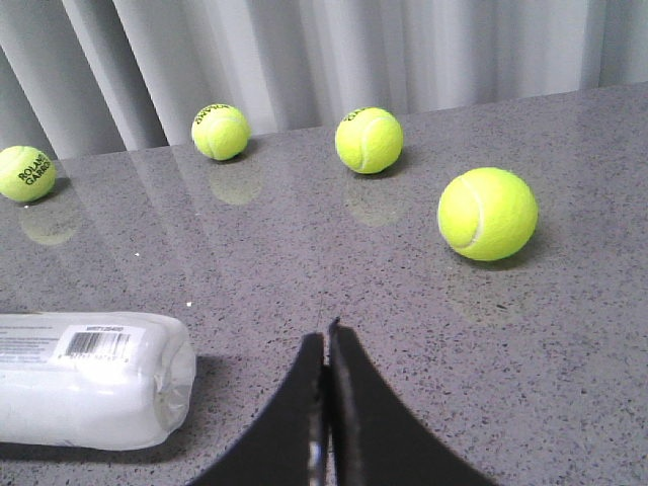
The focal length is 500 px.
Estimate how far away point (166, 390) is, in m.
0.281
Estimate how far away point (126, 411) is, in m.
0.258
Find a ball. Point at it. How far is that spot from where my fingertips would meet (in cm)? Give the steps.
Where the fingertips would meet: pixel (333, 368), depth ≈ 11.7 cm
Ball: pixel (487, 215), depth ≈ 33.3 cm
Forward = object depth - fingertip depth = 33.3 - 11.7 = 21.6 cm
Right of the fingertips ≈ 10.8 cm
Down from the fingertips ≈ -4.3 cm
Total distance = sqrt(forward^2 + right^2 + down^2) = sqrt(21.6^2 + 10.8^2 + (-4.3)^2) = 24.5 cm
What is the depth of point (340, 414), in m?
0.084
